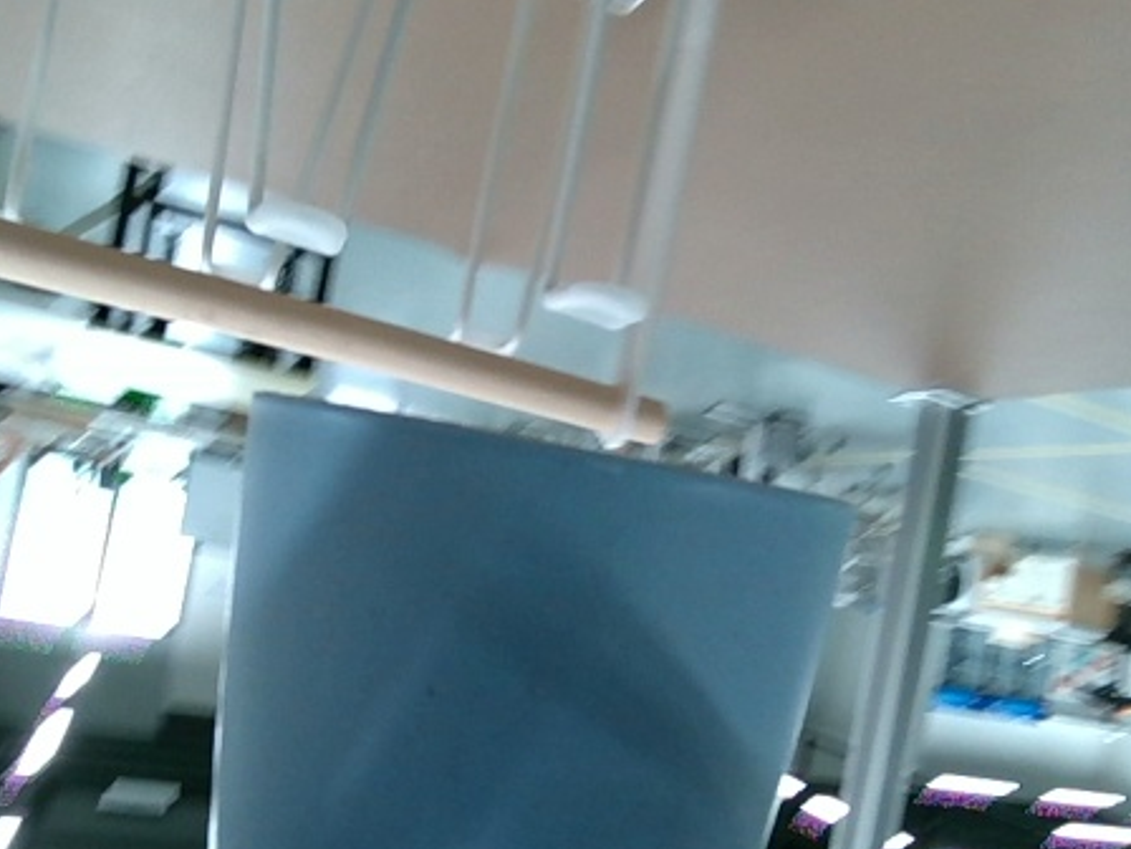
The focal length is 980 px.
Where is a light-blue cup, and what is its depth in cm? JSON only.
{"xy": [521, 663], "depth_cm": 9.8}
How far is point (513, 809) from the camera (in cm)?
10.3
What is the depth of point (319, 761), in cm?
10.2
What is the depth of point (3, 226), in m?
0.221
